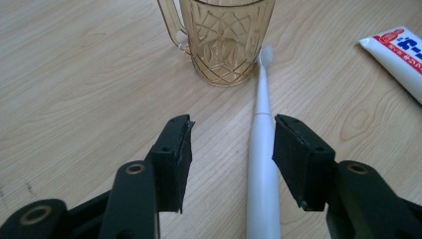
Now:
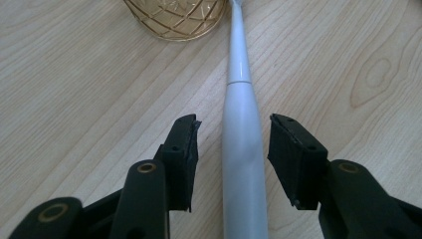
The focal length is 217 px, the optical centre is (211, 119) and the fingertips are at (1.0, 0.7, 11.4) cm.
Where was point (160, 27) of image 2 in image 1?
[213, 75]
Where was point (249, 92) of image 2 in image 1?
[269, 120]
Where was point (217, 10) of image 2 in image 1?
[250, 69]
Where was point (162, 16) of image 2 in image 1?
[217, 69]
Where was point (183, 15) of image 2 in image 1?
[230, 69]
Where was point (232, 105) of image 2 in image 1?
[257, 129]
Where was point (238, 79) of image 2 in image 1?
[262, 111]
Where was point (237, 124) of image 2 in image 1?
[260, 141]
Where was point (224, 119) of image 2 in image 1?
[250, 139]
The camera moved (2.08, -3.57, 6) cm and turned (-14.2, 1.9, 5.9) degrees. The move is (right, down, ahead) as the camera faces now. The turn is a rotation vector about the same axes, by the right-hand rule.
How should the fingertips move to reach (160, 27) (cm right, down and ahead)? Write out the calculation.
Same point in image 1: (213, 75)
Lens distortion: small
Corrected for the turn = (213, 75) rotated by (14.2, -1.9, -5.9) degrees = (198, 15)
Parallax in x = 198 - 160 = 38 px
Pixels from centre = 198 - 211 = -13 px
Depth = (focal length * move right - pixels from centre * move ahead) / parallax = (217 * 2.08 - (-13) * 6) / 38 = (451.36 - (-78)) / 38 = 529.36 / 38 = 13.9 cm
Right of the camera = (x - centre x) * depth / focal length = (160 - 211) * 13.9 / 217 = -3.3 cm
Down from the camera = (y - centre y) * depth / focal length = (27 - 119) * 13.9 / 217 = -5.9 cm
Offset = (right, down, depth) - fingertips = (-3.3, -5.9, 13.9) - (1.0, 0.7, 11.4) = (-4.3, -6.6, 2.5) cm
Between the fingers? no
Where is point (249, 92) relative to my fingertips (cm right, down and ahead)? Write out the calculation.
Same point in image 1: (269, 120)
Lens distortion: small
Corrected for the turn = (269, 120) rotated by (14.2, -1.9, -5.9) degrees = (260, 60)
Parallax in y = 60 - 92 = -32 px
Pixels from centre = 60 - 119 = -59 px
Depth = (focal length * move down - pixels from centre * move ahead) / parallax = (217 * (-3.57) - (-59) * 6) / (-32) = (-774.69 - (-354)) / (-32) = -420.69 / (-32) = 13.1 cm
Right of the camera = (x - centre x) * depth / focal length = (249 - 211) * 13.1 / 217 = 2.3 cm
Down from the camera = (y - centre y) * depth / focal length = (92 - 119) * 13.1 / 217 = -1.6 cm
Offset = (right, down, depth) - fingertips = (2.3, -1.6, 13.1) - (1.0, 0.7, 11.4) = (1.3, -2.3, 1.7) cm
Between the fingers? no
